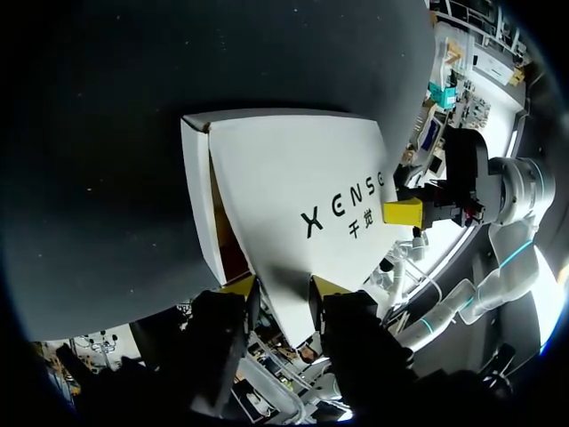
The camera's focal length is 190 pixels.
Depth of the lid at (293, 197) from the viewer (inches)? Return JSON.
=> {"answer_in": 4.1}
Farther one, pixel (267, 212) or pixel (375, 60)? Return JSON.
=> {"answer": "pixel (375, 60)"}
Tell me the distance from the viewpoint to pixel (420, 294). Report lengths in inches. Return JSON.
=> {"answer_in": 147.1}
